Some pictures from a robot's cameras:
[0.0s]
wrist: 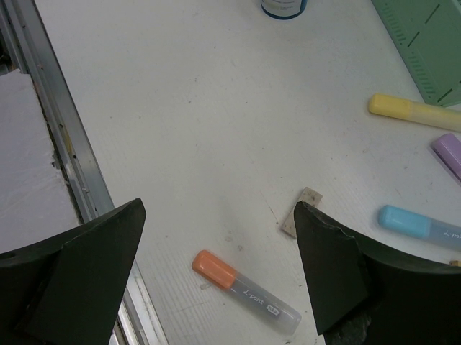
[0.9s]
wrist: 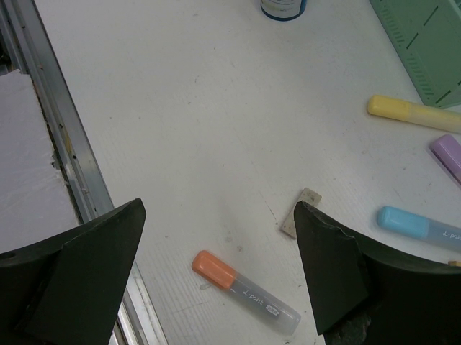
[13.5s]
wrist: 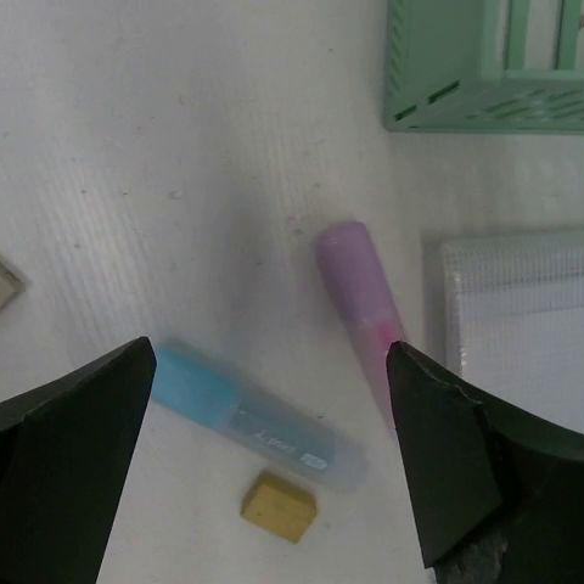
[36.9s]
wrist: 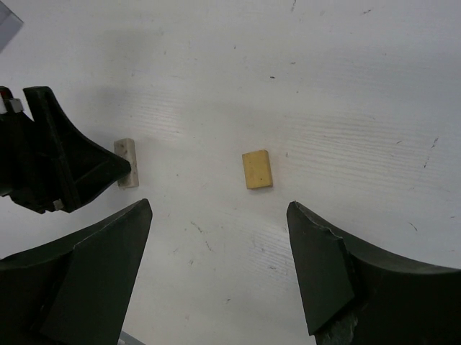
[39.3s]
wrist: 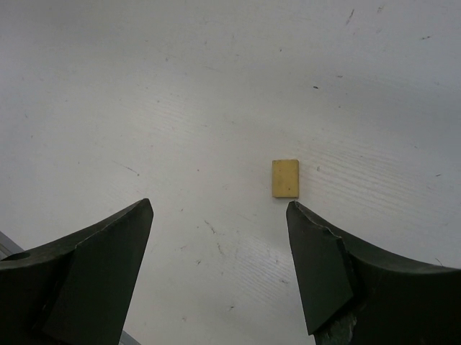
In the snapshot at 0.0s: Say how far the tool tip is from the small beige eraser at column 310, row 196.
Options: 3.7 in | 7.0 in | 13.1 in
7.0 in

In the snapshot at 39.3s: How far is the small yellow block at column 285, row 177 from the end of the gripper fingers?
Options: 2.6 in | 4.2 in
4.2 in

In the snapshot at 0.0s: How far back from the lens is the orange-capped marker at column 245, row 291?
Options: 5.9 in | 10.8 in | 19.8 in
10.8 in

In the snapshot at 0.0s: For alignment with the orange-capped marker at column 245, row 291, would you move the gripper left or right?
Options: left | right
right

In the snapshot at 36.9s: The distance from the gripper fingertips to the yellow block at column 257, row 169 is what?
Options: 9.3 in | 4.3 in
4.3 in

